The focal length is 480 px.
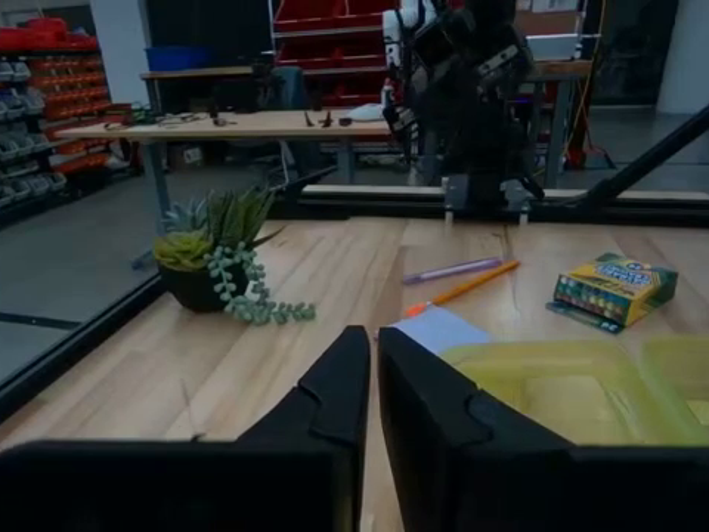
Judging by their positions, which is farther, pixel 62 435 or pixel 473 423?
pixel 62 435

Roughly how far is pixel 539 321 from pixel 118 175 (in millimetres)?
4408

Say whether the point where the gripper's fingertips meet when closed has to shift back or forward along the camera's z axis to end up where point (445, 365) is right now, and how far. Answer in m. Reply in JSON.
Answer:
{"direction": "back", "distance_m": 0.026}

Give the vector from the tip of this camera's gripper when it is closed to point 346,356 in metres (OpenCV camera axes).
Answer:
(-0.007, -0.004, -0.022)

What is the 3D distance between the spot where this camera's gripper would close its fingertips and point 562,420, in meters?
0.277

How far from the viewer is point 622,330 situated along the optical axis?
0.452 m

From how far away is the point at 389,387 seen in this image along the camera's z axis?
9.1 centimetres

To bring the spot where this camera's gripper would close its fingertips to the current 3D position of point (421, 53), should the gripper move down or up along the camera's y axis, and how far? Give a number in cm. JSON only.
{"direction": "up", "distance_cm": 26.3}

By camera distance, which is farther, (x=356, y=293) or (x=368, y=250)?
(x=368, y=250)

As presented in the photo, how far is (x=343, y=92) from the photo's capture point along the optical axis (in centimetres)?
362.2

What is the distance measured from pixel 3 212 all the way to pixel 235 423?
3689 millimetres

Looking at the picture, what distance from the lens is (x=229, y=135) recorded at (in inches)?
81.80

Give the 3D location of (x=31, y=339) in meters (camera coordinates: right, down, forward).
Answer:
(-1.414, 0.320, 2.019)

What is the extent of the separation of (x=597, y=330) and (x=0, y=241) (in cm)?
371.0

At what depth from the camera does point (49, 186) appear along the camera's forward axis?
3509mm

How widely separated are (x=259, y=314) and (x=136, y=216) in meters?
3.294

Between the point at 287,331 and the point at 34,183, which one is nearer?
the point at 287,331

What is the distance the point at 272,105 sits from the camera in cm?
293.7

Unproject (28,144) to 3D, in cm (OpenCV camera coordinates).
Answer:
(-238.9, -89.4, 339.1)

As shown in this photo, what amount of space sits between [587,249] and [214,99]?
2.950 metres

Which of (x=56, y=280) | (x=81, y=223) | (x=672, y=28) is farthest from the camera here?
(x=672, y=28)

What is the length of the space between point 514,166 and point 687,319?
0.325 metres

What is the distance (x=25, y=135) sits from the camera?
342.8 cm

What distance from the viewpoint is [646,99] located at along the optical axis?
497.6 centimetres

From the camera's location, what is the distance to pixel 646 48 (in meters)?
4.792

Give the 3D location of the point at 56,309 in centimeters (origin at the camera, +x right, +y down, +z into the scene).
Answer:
(-141.2, 20.6, 219.5)

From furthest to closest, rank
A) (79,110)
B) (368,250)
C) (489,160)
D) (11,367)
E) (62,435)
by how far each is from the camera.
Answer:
(79,110)
(11,367)
(489,160)
(368,250)
(62,435)
